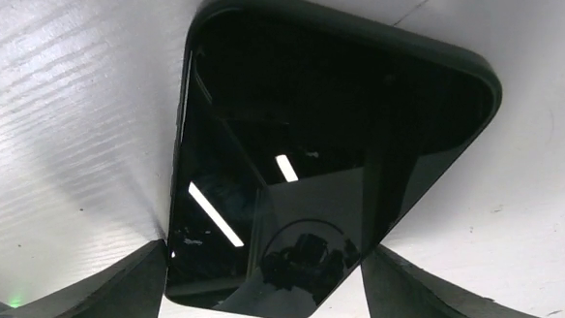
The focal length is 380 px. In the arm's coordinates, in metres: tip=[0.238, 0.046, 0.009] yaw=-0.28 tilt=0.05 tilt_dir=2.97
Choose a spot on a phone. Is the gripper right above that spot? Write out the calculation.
Phone: at (324, 130)
Going straight down, the gripper lands at: (264, 247)
Offset right in the picture: about 0.016 m
Offset up in the picture: about 0.065 m
Picture right, in the arm's axes = (cos(yaw), sin(yaw)) = (cos(-0.28), sin(-0.28)) = (0.961, -0.276)
Picture up, in the arm's axes = (-sin(yaw), cos(yaw)) = (0.276, 0.961)
Move = offset right * picture right + offset up * picture up = 0.016 * (0.961, -0.276) + 0.065 * (0.276, 0.961) = (0.033, 0.058) m
Goal = tip + move = (0.238, 0.046) + (0.033, 0.058) = (0.271, 0.104) m
Distance to move = sqrt(0.033^2 + 0.058^2) = 0.067 m
Lined up (within 0.02 m)? 0.067 >= 0.02, so no
